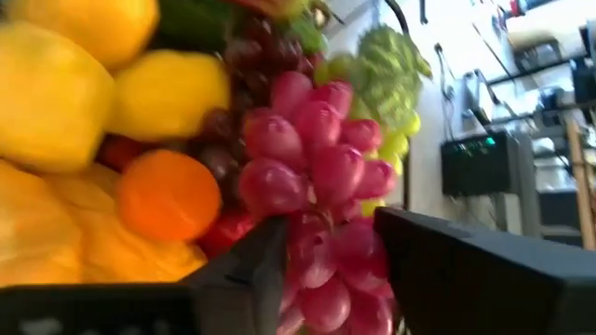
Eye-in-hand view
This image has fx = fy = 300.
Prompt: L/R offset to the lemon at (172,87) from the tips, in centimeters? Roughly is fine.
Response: 7 cm left

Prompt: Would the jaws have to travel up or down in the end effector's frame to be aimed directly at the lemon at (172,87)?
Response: up

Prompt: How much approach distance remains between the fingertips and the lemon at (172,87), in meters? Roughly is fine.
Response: 0.05 m

